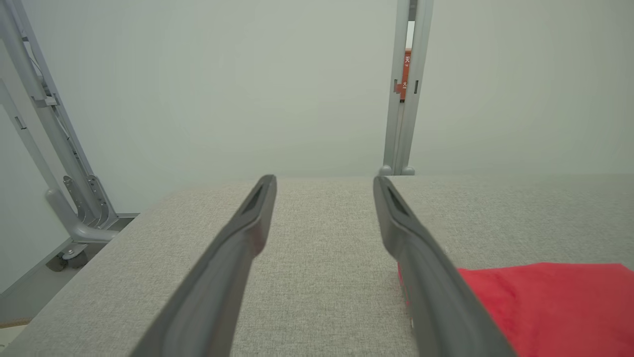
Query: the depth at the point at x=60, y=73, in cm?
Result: 65.3 centimeters
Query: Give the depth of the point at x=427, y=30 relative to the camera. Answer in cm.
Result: 59.3 centimeters
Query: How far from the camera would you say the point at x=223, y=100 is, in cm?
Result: 69.1 centimeters
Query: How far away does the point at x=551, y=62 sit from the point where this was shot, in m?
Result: 0.609 meters
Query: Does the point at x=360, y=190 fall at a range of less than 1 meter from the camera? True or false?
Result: true
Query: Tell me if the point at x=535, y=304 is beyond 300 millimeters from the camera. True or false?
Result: false
